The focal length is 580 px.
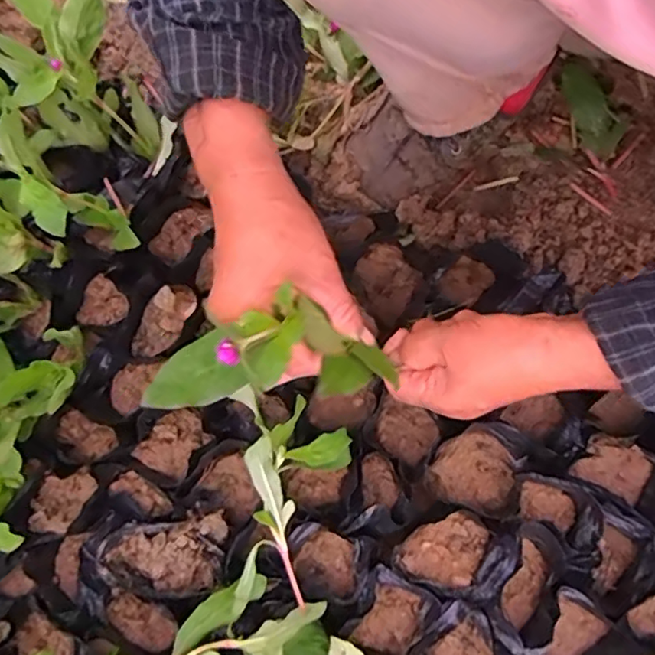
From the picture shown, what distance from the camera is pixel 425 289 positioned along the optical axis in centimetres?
51.6

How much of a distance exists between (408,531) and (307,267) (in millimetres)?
239

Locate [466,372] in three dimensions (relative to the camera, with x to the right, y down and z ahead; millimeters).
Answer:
(84, 27, 347)

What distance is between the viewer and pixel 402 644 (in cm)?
45.8

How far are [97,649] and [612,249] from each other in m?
0.570

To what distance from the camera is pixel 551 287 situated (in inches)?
19.44

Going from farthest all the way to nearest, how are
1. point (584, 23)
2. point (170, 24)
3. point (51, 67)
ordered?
1. point (51, 67)
2. point (170, 24)
3. point (584, 23)

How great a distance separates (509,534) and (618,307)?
0.710ft

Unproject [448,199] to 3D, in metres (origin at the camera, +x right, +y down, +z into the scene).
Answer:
(0.122, -0.129, 0.581)

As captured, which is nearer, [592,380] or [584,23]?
[584,23]

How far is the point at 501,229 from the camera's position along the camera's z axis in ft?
1.745

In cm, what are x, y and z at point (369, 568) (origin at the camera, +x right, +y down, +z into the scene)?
(3.3, 18.8, 44.9)

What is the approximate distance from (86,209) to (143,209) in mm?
47

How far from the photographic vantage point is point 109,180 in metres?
0.523

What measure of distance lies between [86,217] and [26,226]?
0.048 meters

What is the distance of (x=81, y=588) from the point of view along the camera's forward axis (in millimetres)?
459

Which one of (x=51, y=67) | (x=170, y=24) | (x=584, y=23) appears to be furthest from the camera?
(x=51, y=67)

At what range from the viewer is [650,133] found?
1.886 ft

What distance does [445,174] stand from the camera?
0.550 meters

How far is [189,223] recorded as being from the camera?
0.525m

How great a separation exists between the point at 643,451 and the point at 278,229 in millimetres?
336

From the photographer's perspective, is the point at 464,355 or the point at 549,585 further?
the point at 549,585

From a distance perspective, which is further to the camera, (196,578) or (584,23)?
(196,578)
